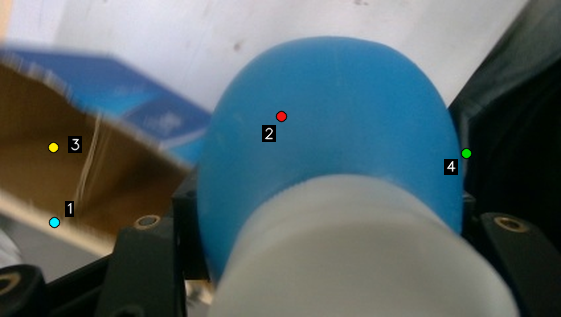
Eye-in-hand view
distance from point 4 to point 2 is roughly 467 mm
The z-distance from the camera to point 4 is 447 mm.
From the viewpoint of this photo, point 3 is 298 mm away.
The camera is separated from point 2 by 81 mm.
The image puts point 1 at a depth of 228 mm.
